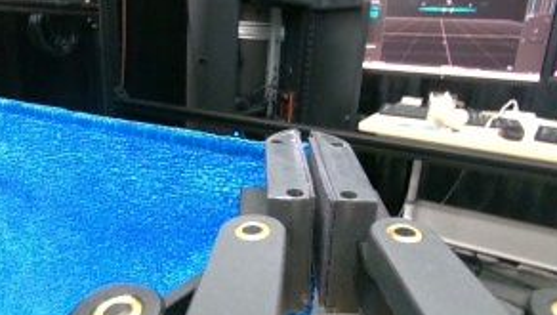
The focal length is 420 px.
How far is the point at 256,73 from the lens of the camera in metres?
2.055

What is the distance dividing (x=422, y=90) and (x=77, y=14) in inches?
55.43

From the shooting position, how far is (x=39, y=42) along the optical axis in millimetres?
1293

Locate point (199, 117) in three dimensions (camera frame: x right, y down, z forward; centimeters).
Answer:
(-25.2, -12.7, 131.1)

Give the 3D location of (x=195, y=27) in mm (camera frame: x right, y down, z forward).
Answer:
(-320, -500, 1584)

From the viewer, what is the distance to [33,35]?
1276 mm

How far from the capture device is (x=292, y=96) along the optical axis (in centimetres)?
205.7

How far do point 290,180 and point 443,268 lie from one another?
35 mm

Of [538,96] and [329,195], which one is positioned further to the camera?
[538,96]

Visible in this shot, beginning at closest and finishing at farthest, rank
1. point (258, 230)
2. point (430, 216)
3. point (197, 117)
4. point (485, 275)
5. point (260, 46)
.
point (258, 230)
point (197, 117)
point (430, 216)
point (485, 275)
point (260, 46)

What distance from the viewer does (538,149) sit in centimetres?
106.0

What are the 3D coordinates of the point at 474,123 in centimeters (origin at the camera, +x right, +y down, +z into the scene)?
(59.4, -10.5, 126.9)

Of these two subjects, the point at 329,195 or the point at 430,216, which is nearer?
the point at 329,195

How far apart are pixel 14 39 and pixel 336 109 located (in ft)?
3.754

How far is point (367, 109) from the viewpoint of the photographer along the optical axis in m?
2.029

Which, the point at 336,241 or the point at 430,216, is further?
the point at 430,216

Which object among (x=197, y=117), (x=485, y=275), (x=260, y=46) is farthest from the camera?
(x=260, y=46)

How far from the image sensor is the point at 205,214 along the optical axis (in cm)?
16.0

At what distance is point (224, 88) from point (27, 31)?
66.6 cm

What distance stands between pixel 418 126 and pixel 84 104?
44.85 inches

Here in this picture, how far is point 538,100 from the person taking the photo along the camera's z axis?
162.8cm

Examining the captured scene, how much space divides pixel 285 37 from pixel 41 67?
109.8 cm

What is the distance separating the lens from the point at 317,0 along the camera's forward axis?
6.667 ft
